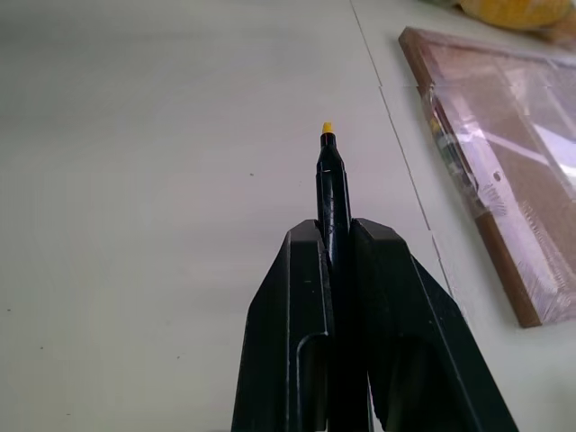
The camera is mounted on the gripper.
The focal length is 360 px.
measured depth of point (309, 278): 6.6 cm
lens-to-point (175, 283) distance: 19.6 cm
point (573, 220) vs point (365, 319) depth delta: 26.6 cm
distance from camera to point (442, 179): 30.8 cm
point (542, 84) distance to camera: 45.1 cm
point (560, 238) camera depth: 31.5 cm
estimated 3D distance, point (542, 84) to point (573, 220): 21.6 cm
